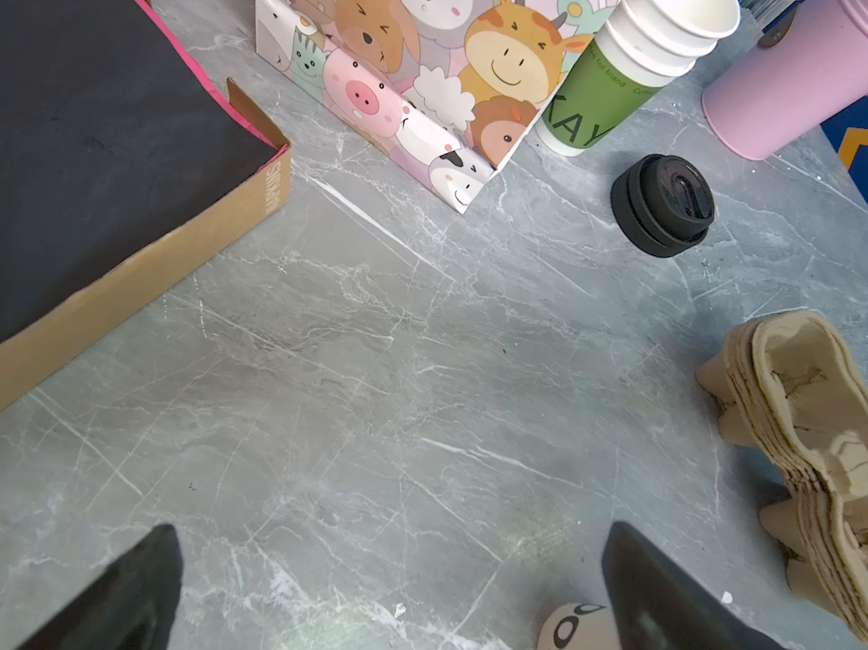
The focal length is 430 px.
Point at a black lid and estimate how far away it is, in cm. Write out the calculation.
Location: (661, 194)
Edge pixels: (638, 161), (688, 247)
Span in the image = √((688 − 638)² + (247 − 161)²) = 99 px
Actual span ≈ 8.6 cm
Depth = focal length × actual span / span in the image = 430 × 8.6 / 99 = 37.4 cm
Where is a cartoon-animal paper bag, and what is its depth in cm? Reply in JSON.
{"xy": [429, 25], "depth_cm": 24.8}
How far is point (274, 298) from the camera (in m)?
0.29
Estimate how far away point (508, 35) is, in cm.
22.8
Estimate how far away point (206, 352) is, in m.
0.27
